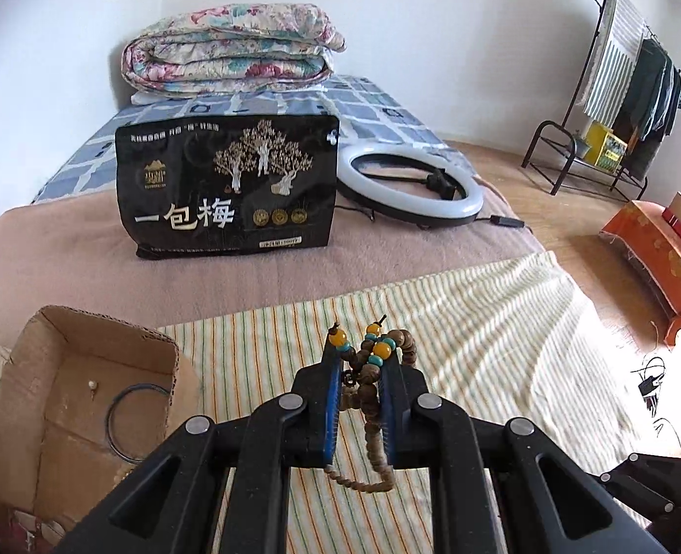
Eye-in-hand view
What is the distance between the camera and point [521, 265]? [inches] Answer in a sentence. Point [521, 265] has a depth from the camera of 14.4 in.
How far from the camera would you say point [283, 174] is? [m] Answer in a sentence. Along the camera's viewing axis, point [283, 174] is 0.288 m out.
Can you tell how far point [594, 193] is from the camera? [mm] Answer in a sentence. Along the camera's viewing axis, point [594, 193] is 1627 mm out.
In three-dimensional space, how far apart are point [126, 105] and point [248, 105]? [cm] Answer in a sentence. Measured point to point, point [126, 105] and point [248, 105] are 50.4 cm apart.
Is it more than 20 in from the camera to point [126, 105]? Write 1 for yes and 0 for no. 1
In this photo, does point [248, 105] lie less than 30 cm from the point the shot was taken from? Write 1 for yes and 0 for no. 0
